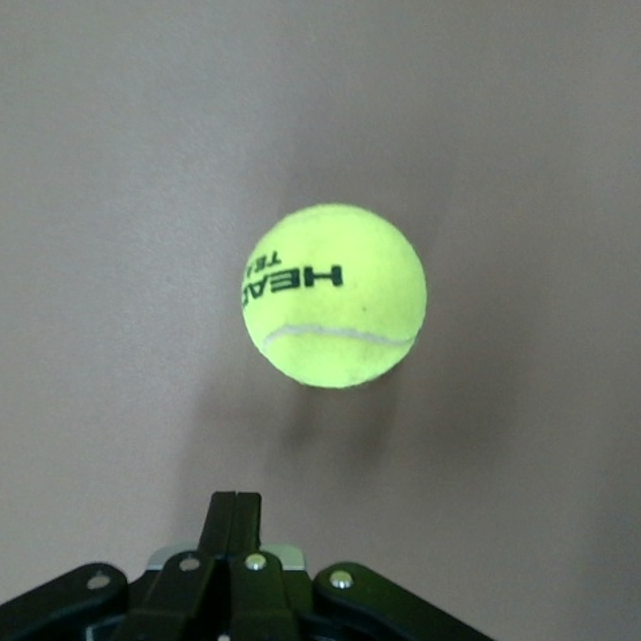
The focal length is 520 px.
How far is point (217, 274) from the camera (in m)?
0.221
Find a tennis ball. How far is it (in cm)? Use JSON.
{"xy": [335, 281], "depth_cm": 16.1}
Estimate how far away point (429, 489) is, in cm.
22.6
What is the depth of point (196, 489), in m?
0.230
